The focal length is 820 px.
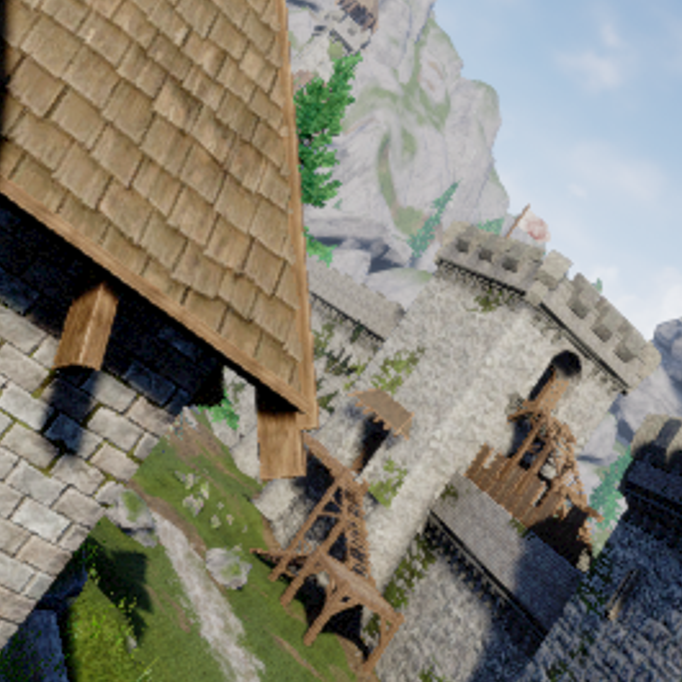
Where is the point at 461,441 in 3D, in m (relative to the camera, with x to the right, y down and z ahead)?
(6.79, 5.11, 49.12)

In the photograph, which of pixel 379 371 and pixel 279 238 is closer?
pixel 279 238

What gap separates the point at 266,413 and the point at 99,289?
5.03ft

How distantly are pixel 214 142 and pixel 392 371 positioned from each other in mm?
48738

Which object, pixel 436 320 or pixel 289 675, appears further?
pixel 436 320

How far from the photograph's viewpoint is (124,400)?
5.95m

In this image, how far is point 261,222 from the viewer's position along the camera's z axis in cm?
596

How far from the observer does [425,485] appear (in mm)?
48471

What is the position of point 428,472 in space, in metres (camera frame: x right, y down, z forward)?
(4.82, 6.70, 48.71)

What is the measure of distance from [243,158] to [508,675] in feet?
118

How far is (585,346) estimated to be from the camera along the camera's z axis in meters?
50.6

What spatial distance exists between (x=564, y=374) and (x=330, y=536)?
56.8 feet

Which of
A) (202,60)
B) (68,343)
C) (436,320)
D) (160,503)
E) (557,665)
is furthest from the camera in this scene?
(436,320)

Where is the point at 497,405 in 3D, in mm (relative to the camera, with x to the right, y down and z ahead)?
(8984, 3179, 49510)

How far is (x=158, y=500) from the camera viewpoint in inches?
1769

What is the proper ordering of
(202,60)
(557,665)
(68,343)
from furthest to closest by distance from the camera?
(557,665)
(202,60)
(68,343)

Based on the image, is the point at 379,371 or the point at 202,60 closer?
the point at 202,60

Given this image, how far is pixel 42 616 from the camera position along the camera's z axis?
50.4 ft

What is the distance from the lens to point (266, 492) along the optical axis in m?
55.9

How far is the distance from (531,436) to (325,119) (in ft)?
113

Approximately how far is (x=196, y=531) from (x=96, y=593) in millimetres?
24651

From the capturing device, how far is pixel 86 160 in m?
5.05

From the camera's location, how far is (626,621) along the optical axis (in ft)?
95.3
